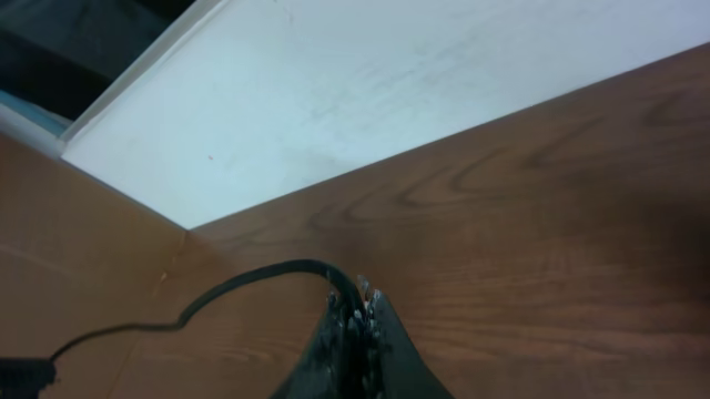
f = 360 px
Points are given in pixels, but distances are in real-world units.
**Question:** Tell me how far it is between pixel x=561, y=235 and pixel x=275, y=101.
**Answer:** 460 millimeters.

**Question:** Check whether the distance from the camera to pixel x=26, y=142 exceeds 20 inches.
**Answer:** Yes.

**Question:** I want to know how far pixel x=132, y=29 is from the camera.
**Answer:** 581 millimeters.

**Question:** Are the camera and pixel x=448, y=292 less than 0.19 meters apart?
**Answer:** No.

